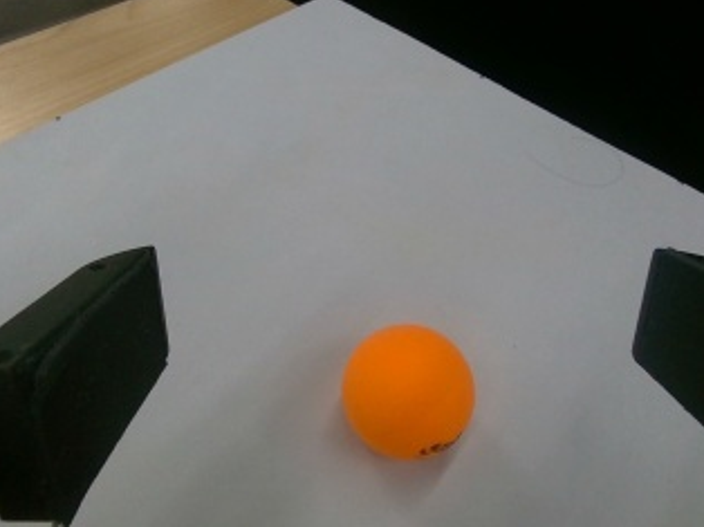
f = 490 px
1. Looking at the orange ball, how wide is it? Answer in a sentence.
I'd put it at 1.5 inches.
